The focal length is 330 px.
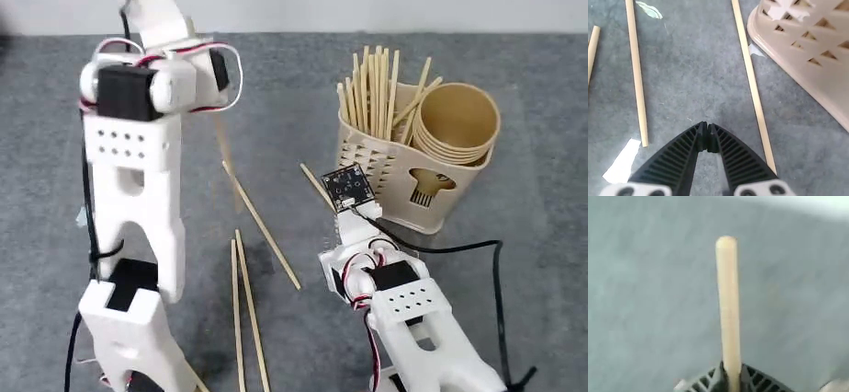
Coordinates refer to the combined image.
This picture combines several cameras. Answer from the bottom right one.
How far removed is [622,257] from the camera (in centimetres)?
36.2

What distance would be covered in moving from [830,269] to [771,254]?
0.245 ft

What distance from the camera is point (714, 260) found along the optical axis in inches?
14.82

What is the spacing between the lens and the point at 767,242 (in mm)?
395

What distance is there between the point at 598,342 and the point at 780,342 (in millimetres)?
181

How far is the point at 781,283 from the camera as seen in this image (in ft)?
1.24

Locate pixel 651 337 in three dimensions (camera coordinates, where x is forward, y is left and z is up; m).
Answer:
(0.336, 0.065, -0.043)

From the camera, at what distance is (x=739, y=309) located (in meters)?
0.36

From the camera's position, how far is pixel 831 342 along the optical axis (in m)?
0.36

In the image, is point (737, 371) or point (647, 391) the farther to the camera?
point (647, 391)

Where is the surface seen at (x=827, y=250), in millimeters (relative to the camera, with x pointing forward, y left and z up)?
(405, -133, 54)

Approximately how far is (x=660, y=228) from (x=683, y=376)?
16.2 cm

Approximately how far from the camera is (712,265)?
374 millimetres

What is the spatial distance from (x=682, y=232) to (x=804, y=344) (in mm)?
183

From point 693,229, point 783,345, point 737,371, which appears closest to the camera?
point 737,371

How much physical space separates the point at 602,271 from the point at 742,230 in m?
0.16

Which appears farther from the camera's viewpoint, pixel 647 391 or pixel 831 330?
pixel 831 330

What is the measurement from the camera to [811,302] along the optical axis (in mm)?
377

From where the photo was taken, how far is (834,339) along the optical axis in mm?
364

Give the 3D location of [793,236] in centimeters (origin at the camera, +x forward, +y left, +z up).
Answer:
(40.4, -9.1, 7.0)

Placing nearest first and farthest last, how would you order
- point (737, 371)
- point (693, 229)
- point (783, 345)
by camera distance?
point (737, 371) < point (783, 345) < point (693, 229)

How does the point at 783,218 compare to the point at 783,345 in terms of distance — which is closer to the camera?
the point at 783,345

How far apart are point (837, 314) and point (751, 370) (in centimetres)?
28.1
